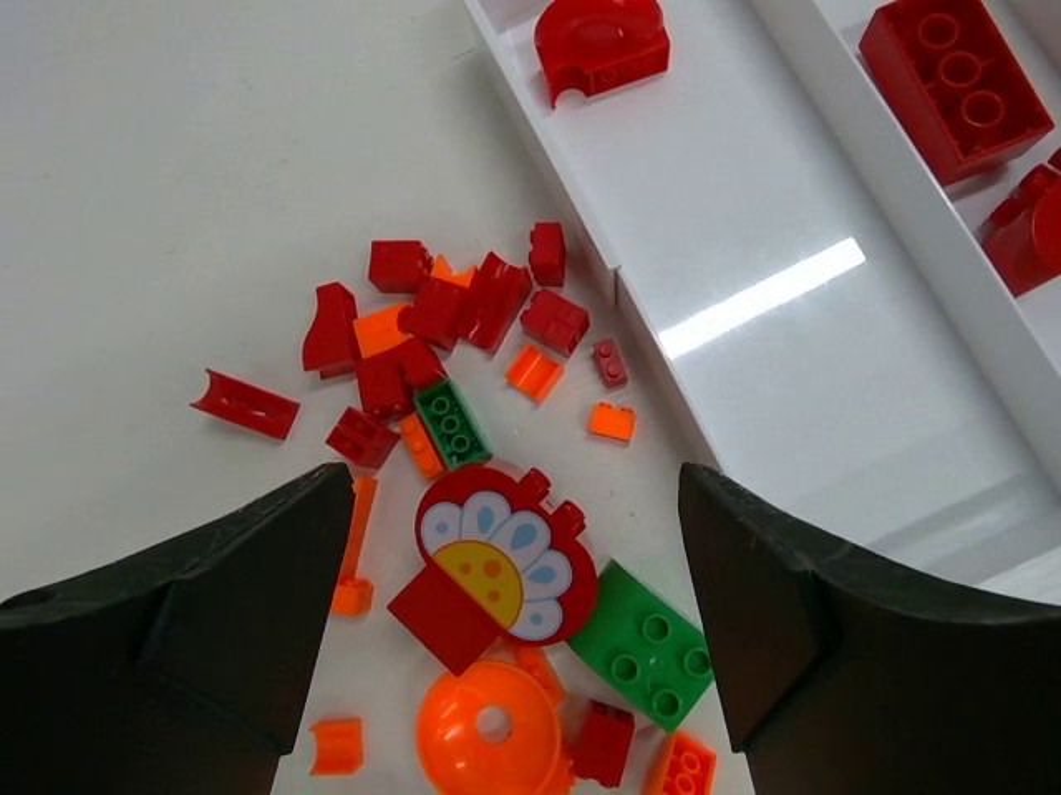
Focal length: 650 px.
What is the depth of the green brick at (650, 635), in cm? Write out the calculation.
Actual size ≈ 2.9 cm
Edges: (612, 683), (672, 609)
Size in pixels = √((672 - 612)² + (683 - 609)²) = 95 px
Distance from the camera = focal length × actual size / size in pixels = 650 × 2.9 / 95 = 19.8 cm
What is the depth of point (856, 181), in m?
0.237
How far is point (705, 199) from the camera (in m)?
0.244
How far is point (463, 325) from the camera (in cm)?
24.4
